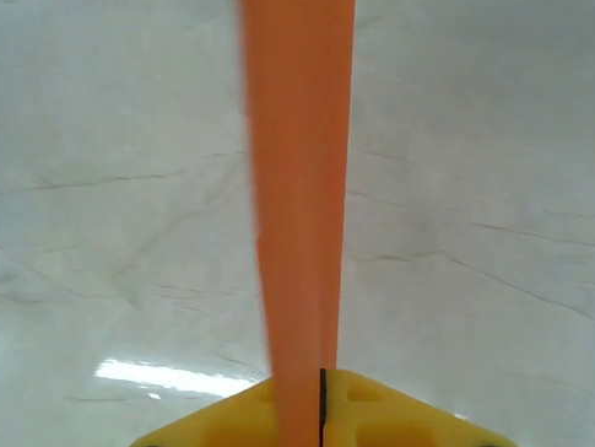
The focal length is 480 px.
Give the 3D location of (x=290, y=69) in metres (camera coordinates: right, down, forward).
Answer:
(-0.003, -0.062, 0.194)

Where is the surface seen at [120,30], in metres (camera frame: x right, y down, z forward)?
(-0.074, -0.081, 0.201)

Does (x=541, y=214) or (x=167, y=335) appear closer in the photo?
(x=541, y=214)

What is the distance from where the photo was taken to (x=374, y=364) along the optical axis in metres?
0.204

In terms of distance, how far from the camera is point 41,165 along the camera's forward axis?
0.215 m

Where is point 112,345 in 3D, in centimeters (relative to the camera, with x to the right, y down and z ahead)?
(-8.4, 5.5, 22.2)

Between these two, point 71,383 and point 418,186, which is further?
point 71,383

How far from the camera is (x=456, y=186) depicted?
0.189m

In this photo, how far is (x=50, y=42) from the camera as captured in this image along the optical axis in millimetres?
207

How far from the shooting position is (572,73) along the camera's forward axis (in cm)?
17.6

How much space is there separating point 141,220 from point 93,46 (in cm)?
7.6

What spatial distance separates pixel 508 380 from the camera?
196 mm

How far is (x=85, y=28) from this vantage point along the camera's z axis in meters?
0.203

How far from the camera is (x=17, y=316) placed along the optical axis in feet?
0.745

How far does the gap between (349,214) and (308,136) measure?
36 millimetres

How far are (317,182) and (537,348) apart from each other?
0.112 m

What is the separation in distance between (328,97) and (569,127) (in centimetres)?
9.4

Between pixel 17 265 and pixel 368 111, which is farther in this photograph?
pixel 17 265

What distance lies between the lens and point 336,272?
205mm

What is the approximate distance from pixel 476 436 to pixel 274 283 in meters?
0.147

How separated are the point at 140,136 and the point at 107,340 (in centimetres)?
9.3
